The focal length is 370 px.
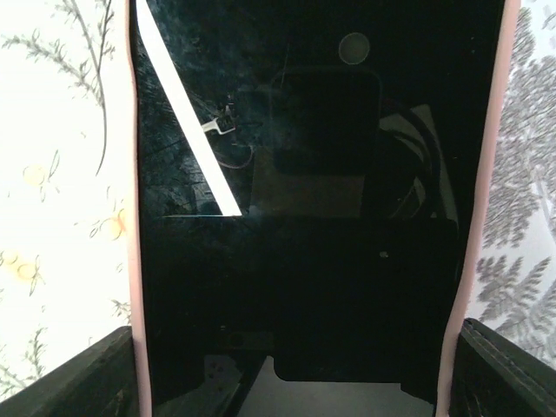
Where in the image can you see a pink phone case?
[483, 200]

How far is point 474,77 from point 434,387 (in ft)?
0.220

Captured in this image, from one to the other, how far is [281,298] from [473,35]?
0.064 metres

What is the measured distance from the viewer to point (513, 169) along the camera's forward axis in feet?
0.686

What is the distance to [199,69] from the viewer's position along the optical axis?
7.3 centimetres

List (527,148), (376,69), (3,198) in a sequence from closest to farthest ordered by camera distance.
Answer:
(376,69) → (3,198) → (527,148)

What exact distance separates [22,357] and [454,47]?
19.1cm

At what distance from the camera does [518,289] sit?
0.214 meters

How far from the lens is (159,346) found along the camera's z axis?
0.269ft

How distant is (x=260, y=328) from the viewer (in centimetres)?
8.1

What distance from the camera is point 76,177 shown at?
0.523 ft

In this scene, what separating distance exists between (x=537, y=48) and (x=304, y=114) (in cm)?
21.1

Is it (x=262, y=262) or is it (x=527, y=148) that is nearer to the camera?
(x=262, y=262)

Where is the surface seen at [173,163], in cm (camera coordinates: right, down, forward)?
(-2.1, -0.9, 7.6)

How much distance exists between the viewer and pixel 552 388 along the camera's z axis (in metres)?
0.058

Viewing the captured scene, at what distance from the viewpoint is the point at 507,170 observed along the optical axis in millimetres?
208

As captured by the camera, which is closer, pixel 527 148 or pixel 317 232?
pixel 317 232

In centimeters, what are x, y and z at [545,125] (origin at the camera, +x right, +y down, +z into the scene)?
(15.7, -4.9, 21.3)
